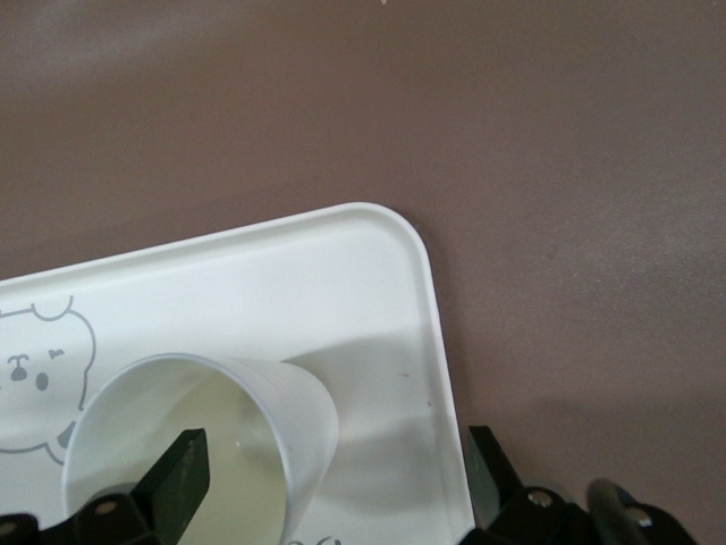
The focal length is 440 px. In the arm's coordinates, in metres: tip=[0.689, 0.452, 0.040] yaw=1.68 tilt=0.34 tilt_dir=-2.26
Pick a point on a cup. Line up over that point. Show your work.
Cup: at (268, 417)
Where the gripper would land: (336, 434)
Gap right in the picture ≈ -0.009 m
Gap up in the picture ≈ 0.013 m
Picture right, in the arm's axes = (cos(yaw), sin(yaw)) = (cos(1.68), sin(1.68)) = (-0.109, 0.994)
Picture up, in the arm's axes = (-sin(yaw), cos(yaw)) = (-0.994, -0.109)
Move = gap right × picture right + gap up × picture up = -0.009 × (-0.109, 0.994) + 0.013 × (-0.994, -0.109) = (-0.012, -0.010) m
Target = tip + move = (0.689, 0.452) + (-0.012, -0.010) = (0.677, 0.442) m
Distance to move = √((-0.012)² + (-0.010)²) = 0.016 m
Lined up before the move (within 0.02 m)? 0.016 < 0.02, so yes
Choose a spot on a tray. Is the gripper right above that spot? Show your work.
Tray: at (321, 290)
Where the gripper would land: (336, 434)
Gap right in the picture ≈ -0.018 m
Gap up in the picture ≈ 0.057 m
Picture right, in the arm's axes = (cos(yaw), sin(yaw)) = (cos(1.68), sin(1.68)) = (-0.109, 0.994)
Picture up, in the arm's axes = (-sin(yaw), cos(yaw)) = (-0.994, -0.109)
Move = gap right × picture right + gap up × picture up = -0.018 × (-0.109, 0.994) + 0.057 × (-0.994, -0.109) = (-0.055, -0.024) m
Target = tip + move = (0.689, 0.452) + (-0.055, -0.024) = (0.634, 0.428) m
Distance to move = √((-0.055)² + (-0.024)²) = 0.060 m
Lined up (within 0.02 m)? 0.060 ≥ 0.02, so no
